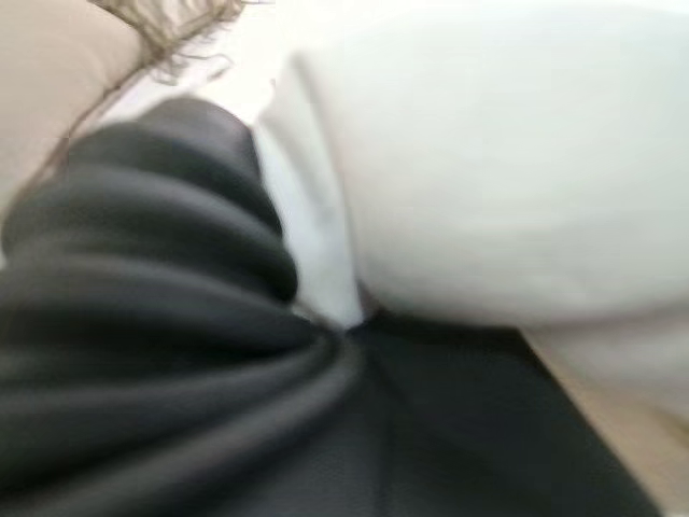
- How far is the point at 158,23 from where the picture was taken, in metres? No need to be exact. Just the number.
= 0.55
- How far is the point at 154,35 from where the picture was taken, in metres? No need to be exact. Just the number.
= 0.55
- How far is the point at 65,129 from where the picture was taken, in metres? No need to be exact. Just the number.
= 0.47
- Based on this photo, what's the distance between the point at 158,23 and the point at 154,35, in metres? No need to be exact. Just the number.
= 0.02
